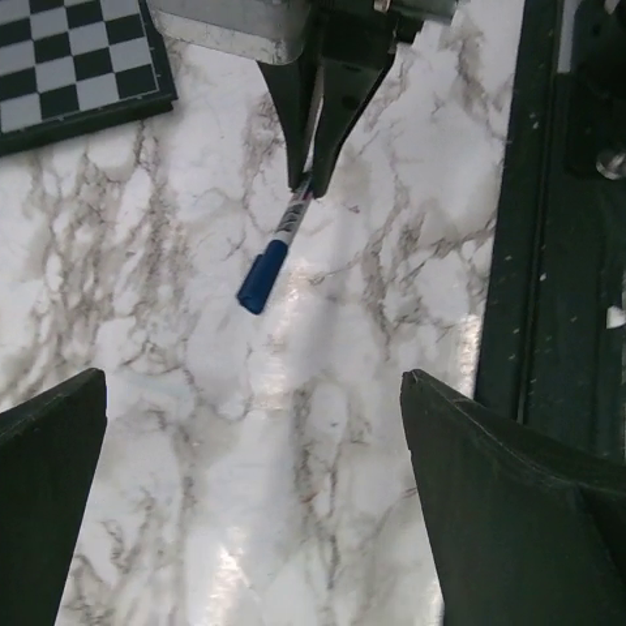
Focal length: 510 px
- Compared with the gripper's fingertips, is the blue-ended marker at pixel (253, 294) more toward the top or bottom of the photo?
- Top
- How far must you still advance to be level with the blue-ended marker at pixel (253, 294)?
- Approximately 68 mm
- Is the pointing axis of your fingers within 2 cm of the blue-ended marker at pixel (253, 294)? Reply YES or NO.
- NO
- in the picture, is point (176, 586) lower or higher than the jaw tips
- Lower
